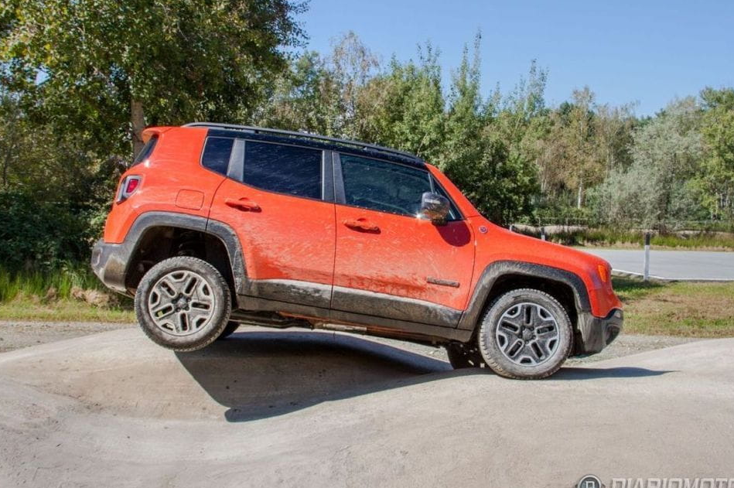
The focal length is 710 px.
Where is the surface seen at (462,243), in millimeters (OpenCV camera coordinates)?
(806, -7, 5993)

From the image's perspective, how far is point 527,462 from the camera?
4410mm

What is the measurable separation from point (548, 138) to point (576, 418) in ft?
177

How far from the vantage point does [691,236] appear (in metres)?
42.0

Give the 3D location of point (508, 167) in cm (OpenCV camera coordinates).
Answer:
(415, -224, 2089)

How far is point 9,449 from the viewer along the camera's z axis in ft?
15.2

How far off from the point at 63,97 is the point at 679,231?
3816 centimetres

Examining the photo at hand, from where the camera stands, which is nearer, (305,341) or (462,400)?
(462,400)

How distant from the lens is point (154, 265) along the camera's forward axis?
5.76 meters

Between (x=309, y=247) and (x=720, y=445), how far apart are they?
3201 millimetres

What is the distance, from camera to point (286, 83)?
71.1 ft

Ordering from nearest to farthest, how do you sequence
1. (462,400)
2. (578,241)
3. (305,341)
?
1. (462,400)
2. (305,341)
3. (578,241)

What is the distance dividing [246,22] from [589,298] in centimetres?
1214

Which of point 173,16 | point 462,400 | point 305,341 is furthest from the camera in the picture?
point 173,16

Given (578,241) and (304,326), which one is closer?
(304,326)

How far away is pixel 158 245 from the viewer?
233 inches

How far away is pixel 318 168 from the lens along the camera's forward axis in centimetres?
594

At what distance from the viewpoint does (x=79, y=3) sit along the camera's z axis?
11991 mm

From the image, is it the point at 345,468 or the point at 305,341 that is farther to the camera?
the point at 305,341

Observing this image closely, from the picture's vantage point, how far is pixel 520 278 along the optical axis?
6.28m

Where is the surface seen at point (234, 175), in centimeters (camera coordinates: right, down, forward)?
(-106, -55, 576)

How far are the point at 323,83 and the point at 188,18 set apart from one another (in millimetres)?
4900

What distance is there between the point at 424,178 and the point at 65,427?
3.48m
